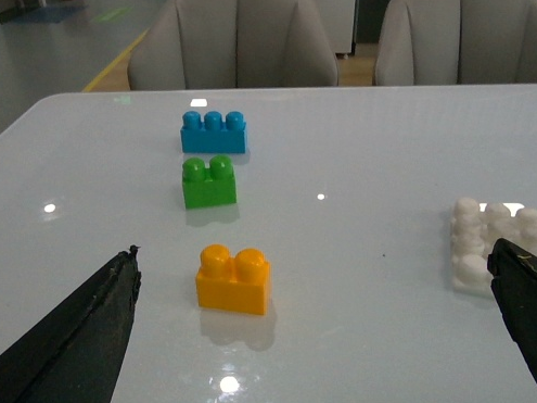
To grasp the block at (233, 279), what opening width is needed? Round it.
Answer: Just about 7 cm.
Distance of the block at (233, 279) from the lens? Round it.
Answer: Its depth is about 38 cm.
